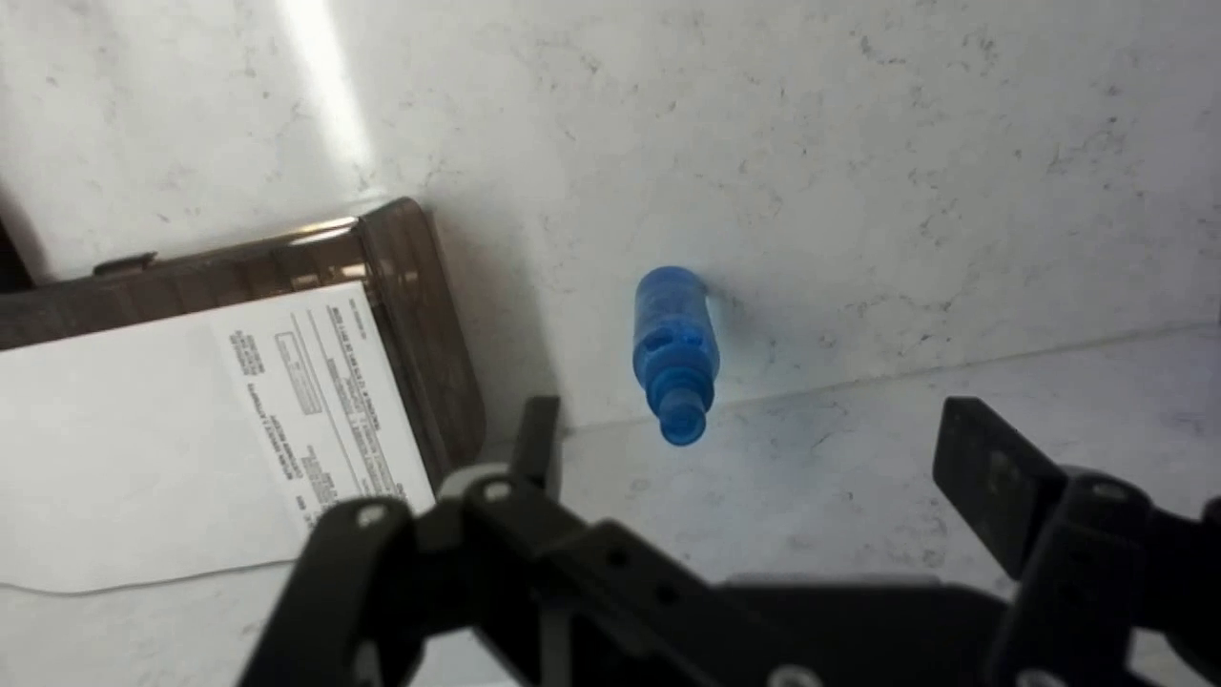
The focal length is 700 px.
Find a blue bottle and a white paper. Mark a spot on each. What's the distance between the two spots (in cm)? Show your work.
Blue bottle: at (675, 356), depth ≈ 23.1 cm
White paper: at (196, 426), depth ≈ 27.6 cm
Gap across the image ≈ 18.7 cm
Depth gap = 27.6 - 23.1 = 4.5 cm
Distance = sqrt(gap across the image^2 + depth gap^2) = sqrt(18.7^2 + 4.5^2) = 19.2 cm
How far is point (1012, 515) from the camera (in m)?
0.131
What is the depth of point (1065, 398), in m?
0.298
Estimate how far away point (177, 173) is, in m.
0.313
